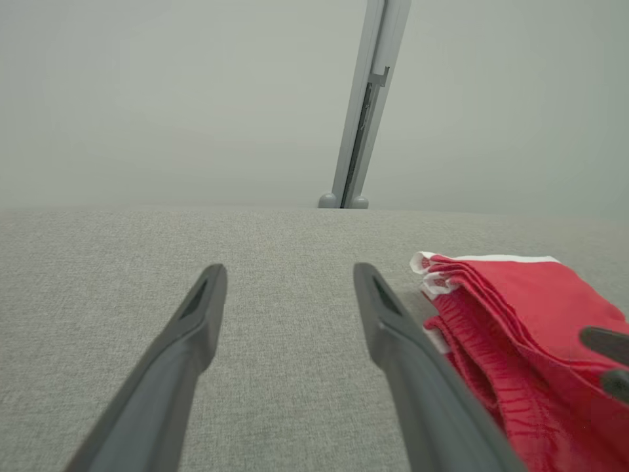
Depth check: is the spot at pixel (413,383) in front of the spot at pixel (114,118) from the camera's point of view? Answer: yep
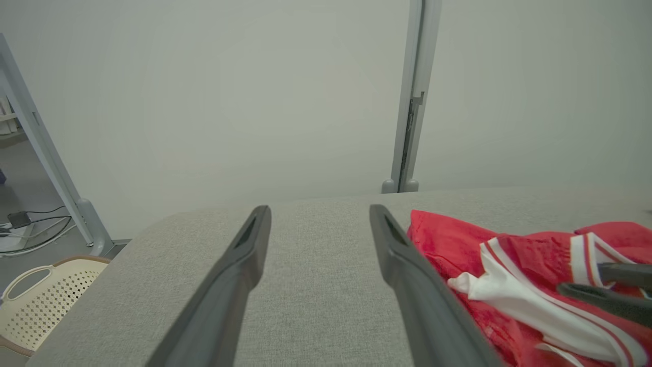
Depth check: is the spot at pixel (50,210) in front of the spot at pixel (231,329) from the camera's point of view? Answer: nope
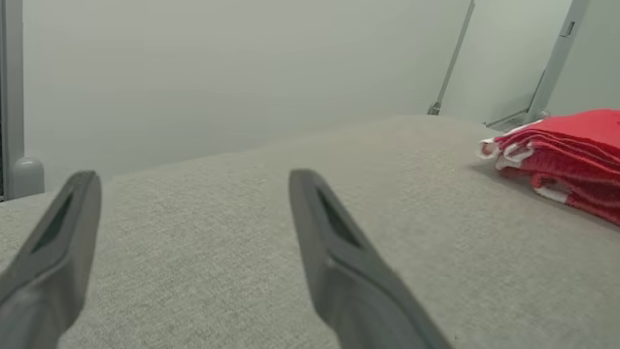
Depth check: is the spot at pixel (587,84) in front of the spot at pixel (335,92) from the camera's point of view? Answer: nope
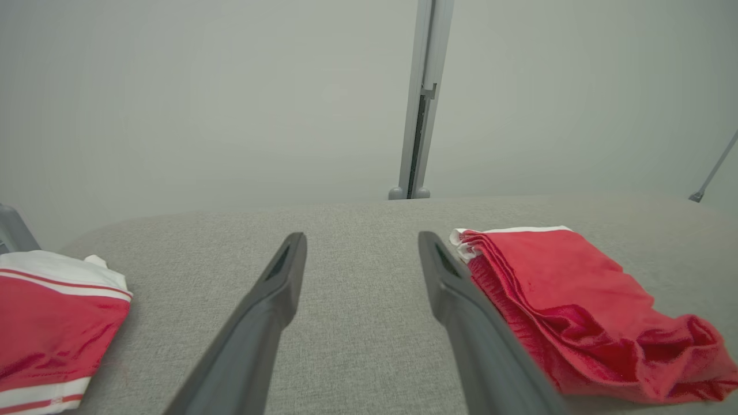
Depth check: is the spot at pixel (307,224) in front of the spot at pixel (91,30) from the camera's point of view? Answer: yep
